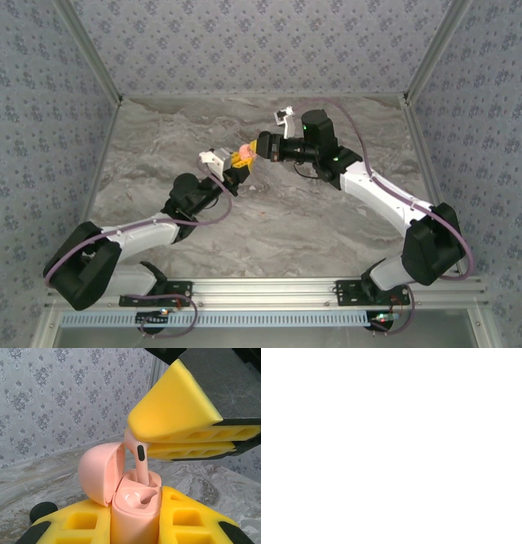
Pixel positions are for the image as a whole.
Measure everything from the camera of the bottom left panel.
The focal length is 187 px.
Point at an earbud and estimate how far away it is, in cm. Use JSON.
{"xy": [141, 467], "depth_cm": 8.7}
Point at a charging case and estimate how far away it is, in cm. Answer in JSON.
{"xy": [135, 518], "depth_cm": 6.7}
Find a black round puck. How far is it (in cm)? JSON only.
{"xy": [43, 510], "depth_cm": 35.1}
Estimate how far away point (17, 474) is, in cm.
46.0
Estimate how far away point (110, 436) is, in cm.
76.9
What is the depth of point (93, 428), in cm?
68.6
